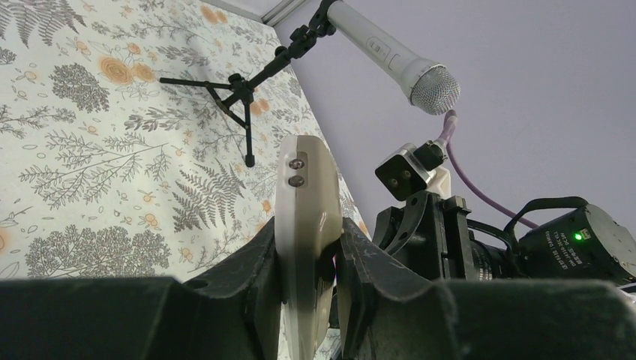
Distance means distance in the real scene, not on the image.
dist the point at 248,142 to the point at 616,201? Estimated: 72.6 centimetres.
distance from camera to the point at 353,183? Close to 87.7 centimetres.
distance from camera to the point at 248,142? It's 54.6 centimetres away.
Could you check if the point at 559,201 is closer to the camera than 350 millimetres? yes
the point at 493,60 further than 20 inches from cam yes
